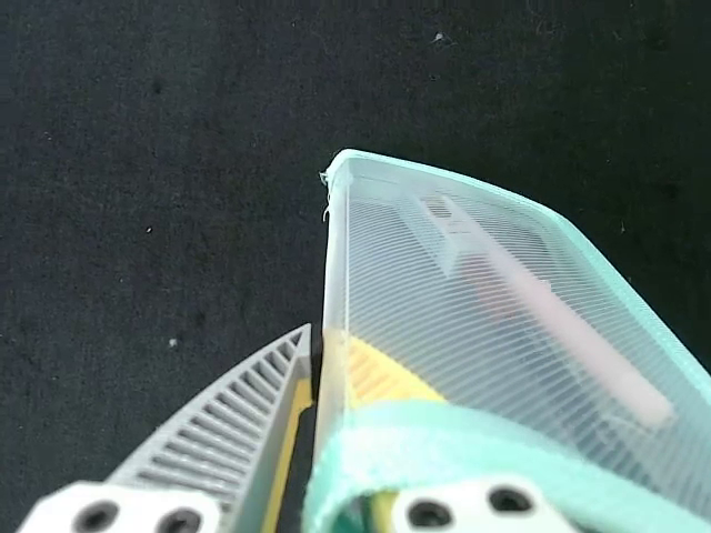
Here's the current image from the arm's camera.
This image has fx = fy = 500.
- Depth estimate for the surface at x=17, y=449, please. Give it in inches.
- 9 inches.
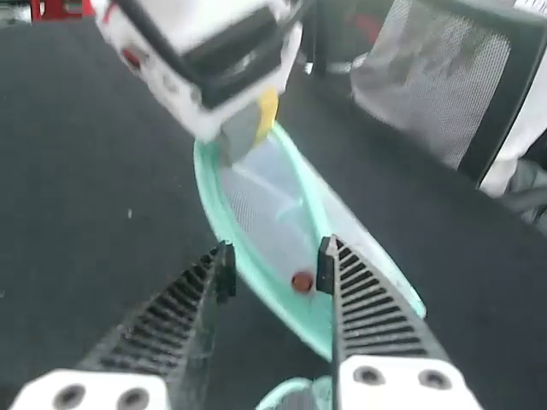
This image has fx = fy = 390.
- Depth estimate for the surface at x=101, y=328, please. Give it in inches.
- 10 inches.
